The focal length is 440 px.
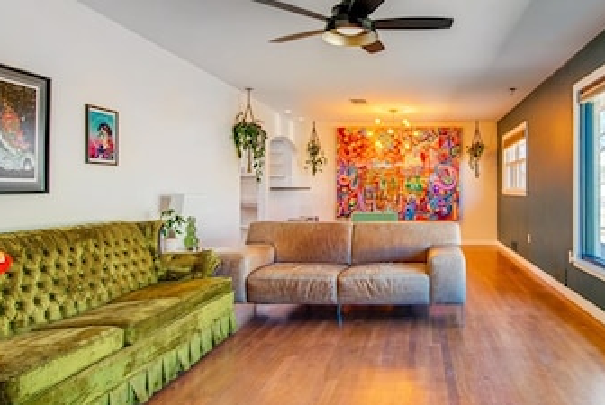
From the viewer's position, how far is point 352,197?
8.88m

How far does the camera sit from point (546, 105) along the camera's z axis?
491 centimetres

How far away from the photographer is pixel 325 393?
103 inches

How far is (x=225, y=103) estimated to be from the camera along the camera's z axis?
6.14 meters

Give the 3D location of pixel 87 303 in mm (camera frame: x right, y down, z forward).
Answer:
(-1253, 613, 3181)

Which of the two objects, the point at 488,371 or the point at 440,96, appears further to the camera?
the point at 440,96

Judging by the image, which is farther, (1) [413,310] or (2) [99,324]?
(1) [413,310]

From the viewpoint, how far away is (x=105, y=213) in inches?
161

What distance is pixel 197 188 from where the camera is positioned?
18.0ft

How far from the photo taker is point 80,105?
3.82 m

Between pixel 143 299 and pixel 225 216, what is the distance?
9.88 ft

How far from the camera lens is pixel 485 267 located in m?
6.12

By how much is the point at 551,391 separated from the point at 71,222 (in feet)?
11.5

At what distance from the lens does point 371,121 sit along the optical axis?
8.54 m

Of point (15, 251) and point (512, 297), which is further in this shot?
point (512, 297)

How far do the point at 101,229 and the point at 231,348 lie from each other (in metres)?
1.25

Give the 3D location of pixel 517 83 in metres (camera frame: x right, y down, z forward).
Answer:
(2.81, -1.55, 5.20)

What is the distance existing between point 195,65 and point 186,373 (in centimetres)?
341

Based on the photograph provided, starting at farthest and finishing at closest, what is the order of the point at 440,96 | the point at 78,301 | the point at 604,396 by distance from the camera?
the point at 440,96, the point at 78,301, the point at 604,396

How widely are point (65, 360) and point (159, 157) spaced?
9.10 ft

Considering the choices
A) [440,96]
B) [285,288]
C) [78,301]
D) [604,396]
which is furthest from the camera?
[440,96]

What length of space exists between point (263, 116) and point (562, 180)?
470 centimetres

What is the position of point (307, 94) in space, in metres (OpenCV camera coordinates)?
(0.15, -1.57, 6.47)
